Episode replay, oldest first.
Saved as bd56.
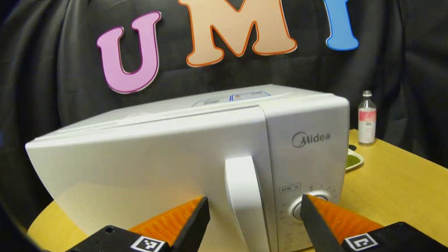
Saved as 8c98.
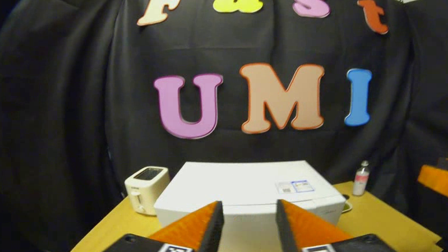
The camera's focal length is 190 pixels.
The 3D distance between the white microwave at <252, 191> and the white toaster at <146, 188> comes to 0.388 m.
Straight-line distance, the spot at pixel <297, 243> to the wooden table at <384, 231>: 0.618 m.
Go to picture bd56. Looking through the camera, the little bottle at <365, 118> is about 0.402 m away.
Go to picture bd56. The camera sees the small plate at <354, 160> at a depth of 0.366 m.
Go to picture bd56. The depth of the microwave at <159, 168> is 0.132 m.
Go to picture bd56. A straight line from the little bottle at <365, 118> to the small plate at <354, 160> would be 0.147 m long.
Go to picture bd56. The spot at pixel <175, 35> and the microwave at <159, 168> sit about 0.538 m from each other.
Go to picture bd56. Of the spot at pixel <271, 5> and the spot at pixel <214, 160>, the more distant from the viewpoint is the spot at pixel <271, 5>.
